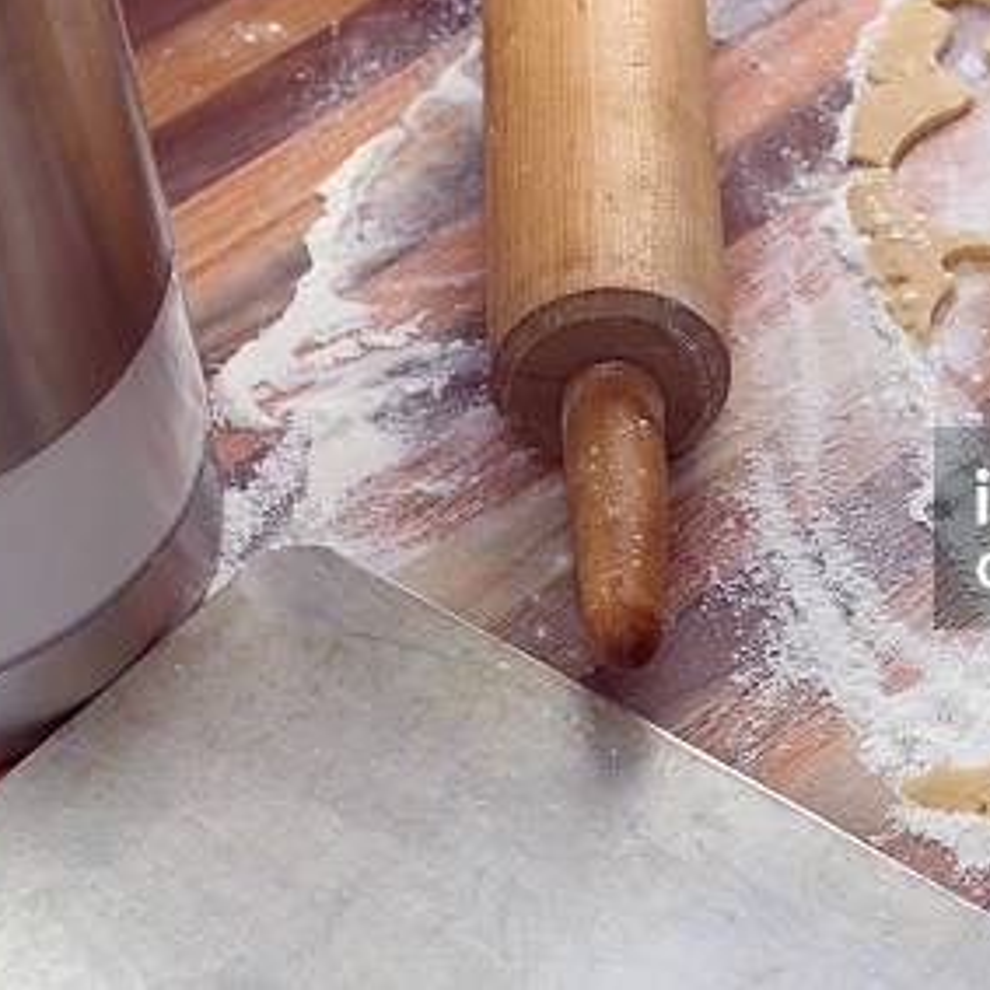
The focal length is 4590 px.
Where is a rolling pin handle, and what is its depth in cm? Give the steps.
Location: (617, 508)
Endpoints: (610, 362), (627, 666)
Span in pixels = sqrt((627 - 610)**2 + (666 - 362)**2) = 304 px
Physical span ~ 6.1 cm
Depth = focal length * physical span / span in pixels = 4590 * 6.1 / 304 = 92.1 cm
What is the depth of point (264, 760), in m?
0.916
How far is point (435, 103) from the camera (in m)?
1.059
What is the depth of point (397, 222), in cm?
103.0
